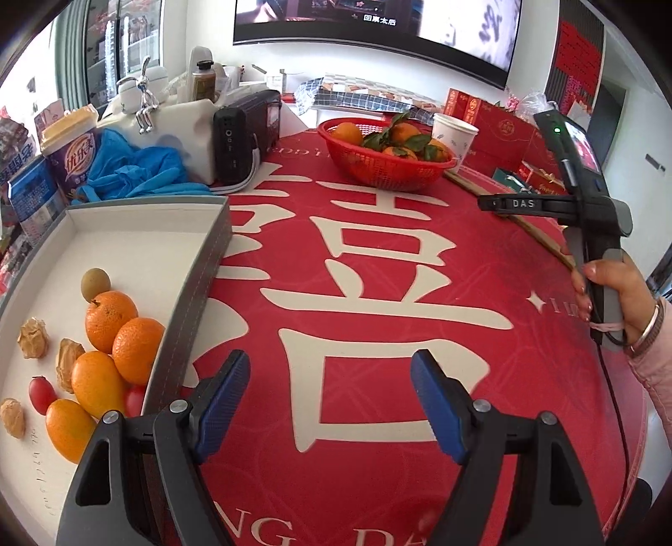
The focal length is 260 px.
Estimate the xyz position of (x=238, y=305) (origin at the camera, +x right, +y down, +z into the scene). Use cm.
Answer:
(-5.7, 1.2, 15.5)

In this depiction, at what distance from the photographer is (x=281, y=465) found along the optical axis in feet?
0.325

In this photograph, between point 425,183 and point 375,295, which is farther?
point 425,183

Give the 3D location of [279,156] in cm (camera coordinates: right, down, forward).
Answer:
(-6.7, -17.3, 30.8)

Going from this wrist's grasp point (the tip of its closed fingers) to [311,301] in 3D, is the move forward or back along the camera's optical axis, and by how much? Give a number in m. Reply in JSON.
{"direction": "forward", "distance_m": 0.033}

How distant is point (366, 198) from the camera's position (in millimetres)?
254

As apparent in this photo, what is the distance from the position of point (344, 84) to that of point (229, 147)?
140.3cm

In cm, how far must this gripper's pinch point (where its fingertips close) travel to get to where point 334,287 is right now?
5.5

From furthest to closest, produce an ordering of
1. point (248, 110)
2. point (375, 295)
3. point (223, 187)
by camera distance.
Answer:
point (223, 187) → point (248, 110) → point (375, 295)

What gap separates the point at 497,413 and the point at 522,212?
0.630 feet

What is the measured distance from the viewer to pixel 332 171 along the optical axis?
29.0cm

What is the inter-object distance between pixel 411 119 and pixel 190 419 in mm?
1607

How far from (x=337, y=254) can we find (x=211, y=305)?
0.098 metres

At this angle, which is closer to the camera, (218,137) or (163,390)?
(163,390)

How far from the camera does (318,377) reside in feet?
0.431

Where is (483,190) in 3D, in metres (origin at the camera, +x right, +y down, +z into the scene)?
(0.223, -0.140, 0.307)

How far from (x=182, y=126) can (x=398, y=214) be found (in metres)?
0.235

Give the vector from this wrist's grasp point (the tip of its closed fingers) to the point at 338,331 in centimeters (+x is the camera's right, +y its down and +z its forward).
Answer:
(0.5, -0.8, 2.0)

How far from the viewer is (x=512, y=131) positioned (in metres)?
0.940

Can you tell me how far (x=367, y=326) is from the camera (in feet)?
0.510

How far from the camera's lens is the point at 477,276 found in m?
0.196

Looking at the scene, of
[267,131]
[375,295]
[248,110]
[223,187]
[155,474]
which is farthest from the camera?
[267,131]

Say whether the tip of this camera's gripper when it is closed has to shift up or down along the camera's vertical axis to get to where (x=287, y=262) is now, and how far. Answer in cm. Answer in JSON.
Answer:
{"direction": "up", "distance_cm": 5.2}

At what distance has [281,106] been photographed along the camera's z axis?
32.8 centimetres

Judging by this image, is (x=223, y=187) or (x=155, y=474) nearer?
(x=155, y=474)

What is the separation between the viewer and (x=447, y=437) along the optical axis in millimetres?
68

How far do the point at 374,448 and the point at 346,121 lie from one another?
0.363 m
